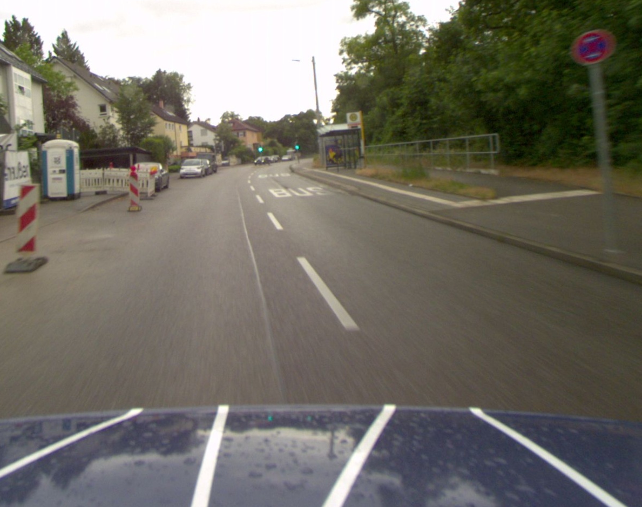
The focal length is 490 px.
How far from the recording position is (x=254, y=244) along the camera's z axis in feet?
30.5

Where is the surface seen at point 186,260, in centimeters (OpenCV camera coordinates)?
(-227, 13, 799)

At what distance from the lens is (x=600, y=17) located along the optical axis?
16178 mm

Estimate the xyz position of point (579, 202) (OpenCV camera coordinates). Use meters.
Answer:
(5.43, -1.23, 12.04)

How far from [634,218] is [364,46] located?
132ft

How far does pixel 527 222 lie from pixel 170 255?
6.70 meters

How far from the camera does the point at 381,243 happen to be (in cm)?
933

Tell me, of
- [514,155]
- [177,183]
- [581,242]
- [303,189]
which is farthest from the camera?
[177,183]

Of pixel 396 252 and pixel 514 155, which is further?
pixel 514 155

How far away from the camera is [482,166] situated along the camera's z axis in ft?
68.2

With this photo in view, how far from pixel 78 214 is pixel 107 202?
273cm

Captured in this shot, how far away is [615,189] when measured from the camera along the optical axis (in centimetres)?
1263

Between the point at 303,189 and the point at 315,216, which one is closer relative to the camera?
the point at 315,216

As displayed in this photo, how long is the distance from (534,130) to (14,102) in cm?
2803

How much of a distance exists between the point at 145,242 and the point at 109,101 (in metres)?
44.6

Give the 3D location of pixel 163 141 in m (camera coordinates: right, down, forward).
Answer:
(-14.34, -9.89, 41.52)

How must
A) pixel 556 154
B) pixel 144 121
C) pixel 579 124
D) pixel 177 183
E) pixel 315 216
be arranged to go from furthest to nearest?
pixel 144 121, pixel 177 183, pixel 556 154, pixel 579 124, pixel 315 216

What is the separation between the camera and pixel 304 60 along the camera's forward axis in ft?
124

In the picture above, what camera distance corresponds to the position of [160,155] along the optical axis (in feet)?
134

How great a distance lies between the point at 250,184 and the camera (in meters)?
26.5

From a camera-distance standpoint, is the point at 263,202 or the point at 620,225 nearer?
the point at 620,225

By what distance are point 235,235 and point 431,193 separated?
25.1ft

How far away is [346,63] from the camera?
47.0 meters
